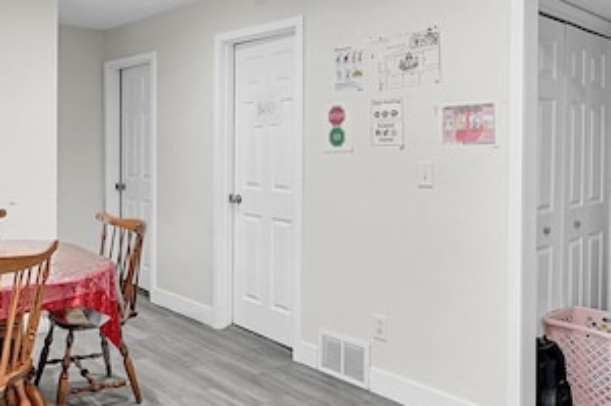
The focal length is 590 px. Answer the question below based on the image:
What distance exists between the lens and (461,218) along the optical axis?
3.04 metres

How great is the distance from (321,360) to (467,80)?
1.84 m

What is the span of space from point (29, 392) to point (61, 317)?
0.38m

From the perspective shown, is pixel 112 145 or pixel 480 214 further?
pixel 112 145

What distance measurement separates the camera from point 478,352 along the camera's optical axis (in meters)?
3.04

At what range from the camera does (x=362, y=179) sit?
3424 mm

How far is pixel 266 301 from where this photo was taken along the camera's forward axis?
13.9 feet

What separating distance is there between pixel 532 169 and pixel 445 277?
2.18 ft

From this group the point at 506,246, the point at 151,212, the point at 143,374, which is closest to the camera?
the point at 506,246

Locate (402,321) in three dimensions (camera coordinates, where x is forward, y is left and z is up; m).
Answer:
(3.30, -0.48, -0.61)

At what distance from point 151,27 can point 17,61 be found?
1.35m

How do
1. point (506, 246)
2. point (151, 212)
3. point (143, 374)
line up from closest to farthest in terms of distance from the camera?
point (506, 246)
point (143, 374)
point (151, 212)

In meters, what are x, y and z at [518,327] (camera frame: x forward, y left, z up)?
(2.90, -0.92, -0.54)

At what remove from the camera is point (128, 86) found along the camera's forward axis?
520 centimetres

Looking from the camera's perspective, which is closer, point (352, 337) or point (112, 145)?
point (352, 337)

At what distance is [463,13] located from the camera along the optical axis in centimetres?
295

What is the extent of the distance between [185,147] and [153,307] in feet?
4.62

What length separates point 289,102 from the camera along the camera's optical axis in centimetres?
398

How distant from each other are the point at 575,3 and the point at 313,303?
7.56ft

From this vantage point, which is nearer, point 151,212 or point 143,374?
point 143,374

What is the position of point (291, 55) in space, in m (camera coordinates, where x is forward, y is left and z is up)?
(3.93, 0.11, 1.00)

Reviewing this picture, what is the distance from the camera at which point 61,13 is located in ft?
14.7

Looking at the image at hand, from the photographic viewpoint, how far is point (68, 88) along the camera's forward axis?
16.5ft
